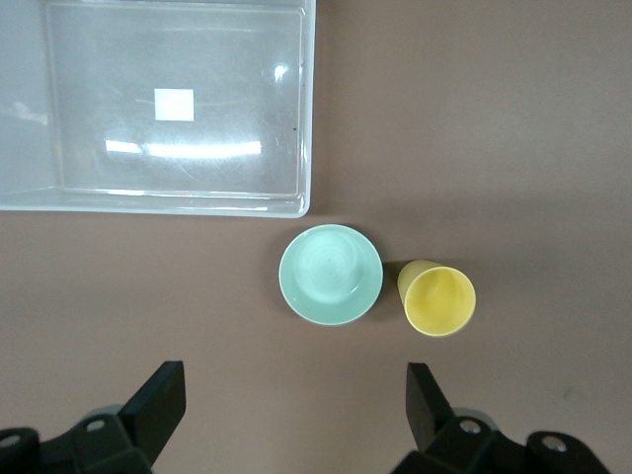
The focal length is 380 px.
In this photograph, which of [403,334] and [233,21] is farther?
[403,334]

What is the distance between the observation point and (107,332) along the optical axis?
0.492 meters

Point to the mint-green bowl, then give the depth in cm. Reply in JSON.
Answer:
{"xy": [330, 274], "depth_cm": 48.3}

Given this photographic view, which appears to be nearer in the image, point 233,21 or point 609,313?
point 233,21

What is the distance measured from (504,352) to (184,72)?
0.531 meters

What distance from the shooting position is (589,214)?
474mm

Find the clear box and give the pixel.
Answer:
(307, 119)

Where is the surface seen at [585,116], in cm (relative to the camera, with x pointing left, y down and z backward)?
(-31.8, -15.0, -45.3)

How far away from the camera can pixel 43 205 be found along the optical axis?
39.8 cm

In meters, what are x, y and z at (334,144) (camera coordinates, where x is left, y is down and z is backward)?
(-0.018, -0.115, -0.456)

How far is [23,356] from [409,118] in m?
0.577

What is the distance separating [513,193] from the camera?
46.8cm

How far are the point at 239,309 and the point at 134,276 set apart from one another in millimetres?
138

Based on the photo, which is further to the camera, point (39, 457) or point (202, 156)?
point (202, 156)

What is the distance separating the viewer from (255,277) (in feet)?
1.587

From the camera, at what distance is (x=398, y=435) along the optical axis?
0.524 m

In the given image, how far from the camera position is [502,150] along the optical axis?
45.9 cm

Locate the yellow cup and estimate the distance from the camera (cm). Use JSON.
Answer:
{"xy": [438, 298], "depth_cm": 46.6}

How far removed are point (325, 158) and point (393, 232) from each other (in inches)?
4.87

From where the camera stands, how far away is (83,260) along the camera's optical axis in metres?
0.476
